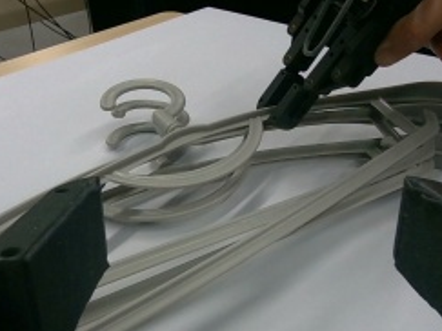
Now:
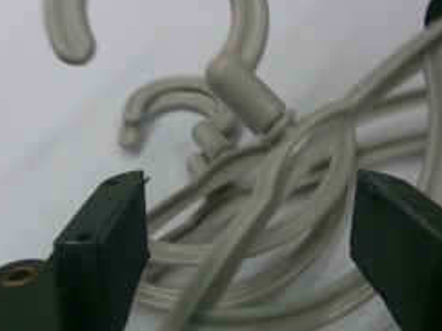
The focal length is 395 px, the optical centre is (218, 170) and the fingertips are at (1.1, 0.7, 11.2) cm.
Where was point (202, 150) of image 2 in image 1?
[159, 132]
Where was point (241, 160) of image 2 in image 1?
[188, 135]
